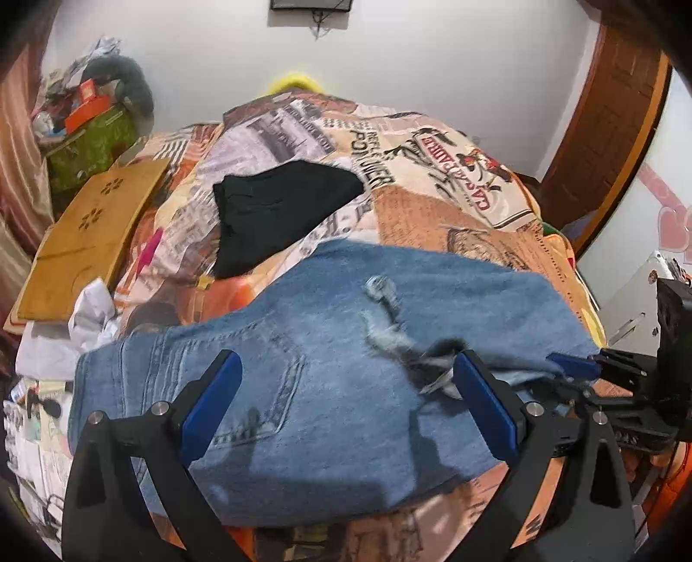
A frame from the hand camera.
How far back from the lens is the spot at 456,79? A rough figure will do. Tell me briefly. I'd estimate 122 centimetres.
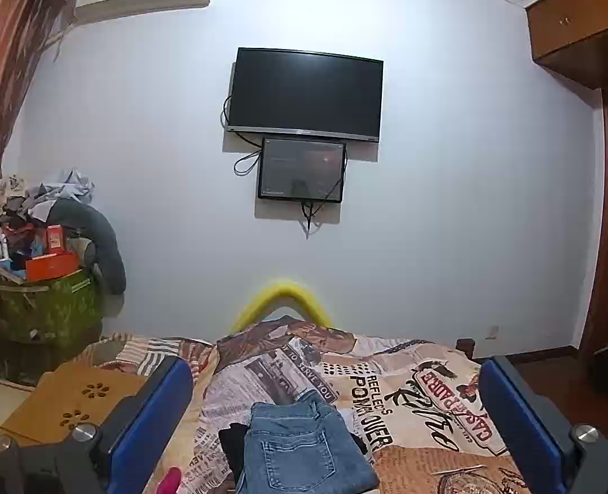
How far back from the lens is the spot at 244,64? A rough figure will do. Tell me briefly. I'd estimate 152 centimetres.
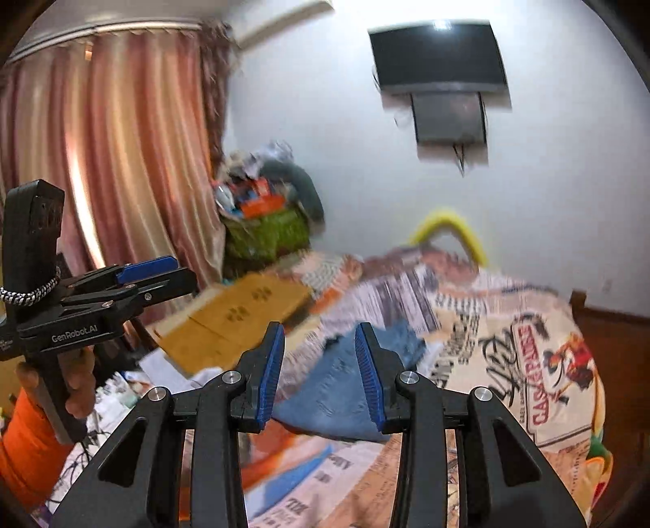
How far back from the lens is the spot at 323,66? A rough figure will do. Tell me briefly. I'd estimate 127 centimetres.
